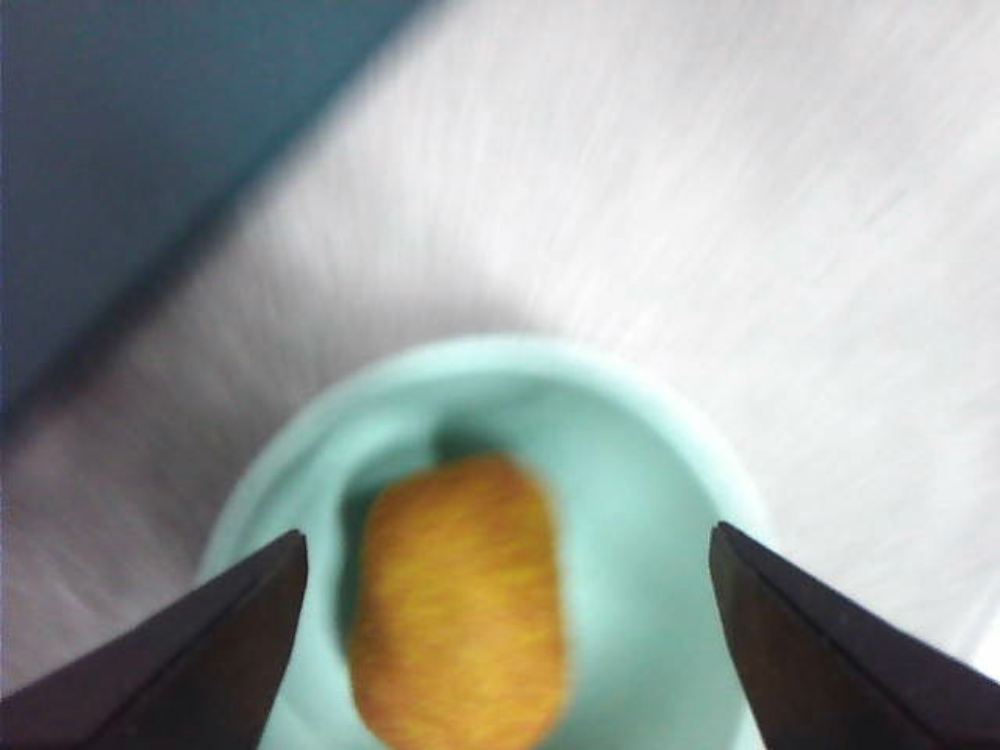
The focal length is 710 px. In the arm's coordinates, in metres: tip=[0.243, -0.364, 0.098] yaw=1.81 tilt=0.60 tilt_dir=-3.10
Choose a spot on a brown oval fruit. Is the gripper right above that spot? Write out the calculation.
Brown oval fruit: at (463, 602)
Going straight down, the gripper lands at: (495, 545)
Error right in the picture ≈ -0.007 m
Error up in the picture ≈ -0.012 m
Picture right, in the arm's axes = (cos(yaw), sin(yaw)) = (cos(1.81), sin(1.81)) = (-0.237, 0.972)
Picture up, in the arm's axes = (-sin(yaw), cos(yaw)) = (-0.972, -0.237)
Move = error right × picture right + error up × picture up = -0.007 × (-0.237, 0.972) + (-0.012) × (-0.972, -0.237) = (0.013, -0.004) m
Goal = tip + move = (0.243, -0.364) + (0.013, -0.004) = (0.256, -0.368) m
Distance to move = √(0.013² + (-0.004)²) = 0.014 m
Lined up (within 0.02 m)? 0.014 < 0.02, so yes
